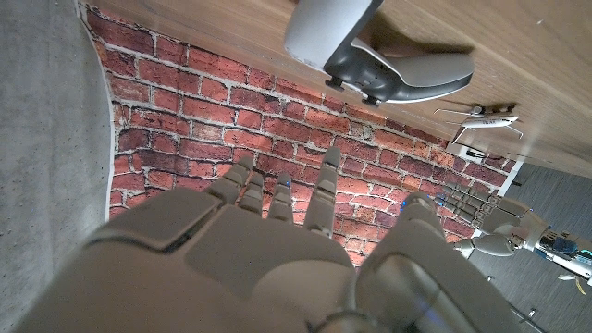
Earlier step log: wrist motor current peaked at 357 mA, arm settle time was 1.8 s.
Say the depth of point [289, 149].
Approx. 79 centimetres.

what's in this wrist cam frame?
A grey robot hand reaches over a red brick-patterned surface, with a white and black game controller and a small white object on wood nearby and a second robot hand at the right.

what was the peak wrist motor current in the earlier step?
357 mA

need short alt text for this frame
Robot hands over a brick-print surface beside a game controller.

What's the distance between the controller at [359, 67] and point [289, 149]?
Approx. 64 centimetres.

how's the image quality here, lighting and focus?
Lighting is uneven, with a brighter patch on the brick pattern near the fingers, but the main objects are clear enough to make out.

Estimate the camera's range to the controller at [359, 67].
Approx. 16 centimetres.

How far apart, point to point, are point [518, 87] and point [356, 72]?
Approx. 17 centimetres.

